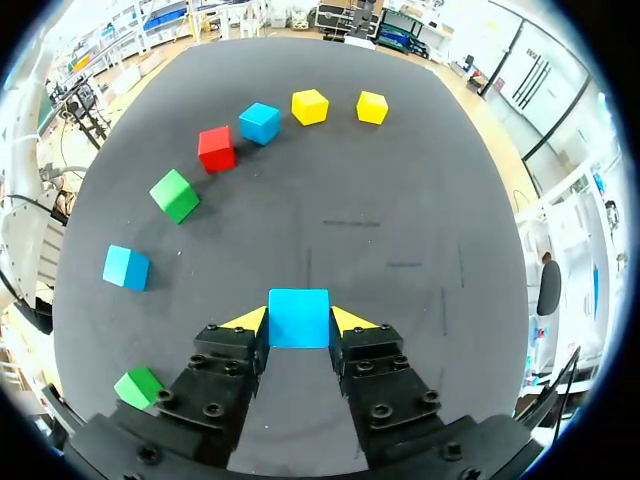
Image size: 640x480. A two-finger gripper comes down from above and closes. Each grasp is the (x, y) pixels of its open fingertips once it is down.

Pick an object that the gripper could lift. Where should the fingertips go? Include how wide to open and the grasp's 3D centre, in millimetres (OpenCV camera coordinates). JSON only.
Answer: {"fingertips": [[283, 99], [329, 128]], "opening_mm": 76, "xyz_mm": [-3, -140, 217]}

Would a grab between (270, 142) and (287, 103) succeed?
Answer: No

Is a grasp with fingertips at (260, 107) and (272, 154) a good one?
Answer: Yes

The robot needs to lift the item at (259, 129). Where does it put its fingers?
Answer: [[236, 123], [275, 144]]

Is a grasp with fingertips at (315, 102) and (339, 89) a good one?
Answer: No

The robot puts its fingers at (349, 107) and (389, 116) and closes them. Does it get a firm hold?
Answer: Yes

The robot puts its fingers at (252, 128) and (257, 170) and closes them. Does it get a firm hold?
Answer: No

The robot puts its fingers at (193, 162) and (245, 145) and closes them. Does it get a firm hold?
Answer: Yes

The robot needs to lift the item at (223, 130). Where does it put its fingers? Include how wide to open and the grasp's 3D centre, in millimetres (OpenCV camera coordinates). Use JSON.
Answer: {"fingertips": [[194, 161], [245, 148]], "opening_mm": 53, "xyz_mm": [-86, -78, 185]}

